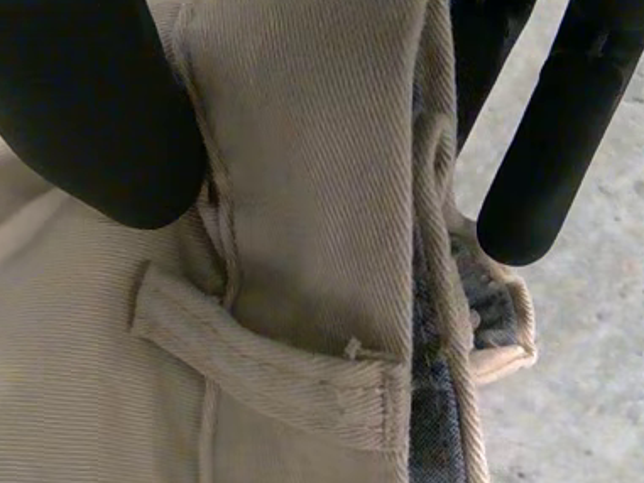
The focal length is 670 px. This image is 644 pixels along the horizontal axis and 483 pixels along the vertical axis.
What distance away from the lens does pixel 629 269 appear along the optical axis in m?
0.555

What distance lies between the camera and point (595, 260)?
0.567 meters

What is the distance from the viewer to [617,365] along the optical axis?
1.901 feet

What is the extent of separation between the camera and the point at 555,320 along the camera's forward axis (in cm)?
59.5

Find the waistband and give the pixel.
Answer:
(315,95)

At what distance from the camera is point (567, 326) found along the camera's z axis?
0.591m

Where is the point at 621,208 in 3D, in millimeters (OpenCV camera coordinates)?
(245, -27, 549)

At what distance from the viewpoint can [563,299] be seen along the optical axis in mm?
587

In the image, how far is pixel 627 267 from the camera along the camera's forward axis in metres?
0.555

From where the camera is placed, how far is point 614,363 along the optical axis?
1.908ft

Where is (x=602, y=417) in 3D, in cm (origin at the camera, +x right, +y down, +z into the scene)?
(24.9, 15.7, 59.3)
